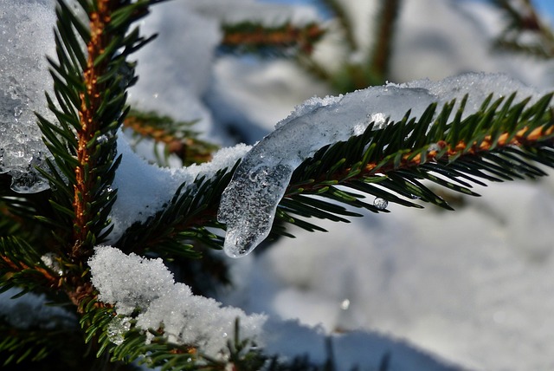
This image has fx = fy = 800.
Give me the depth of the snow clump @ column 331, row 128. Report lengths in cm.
25 centimeters
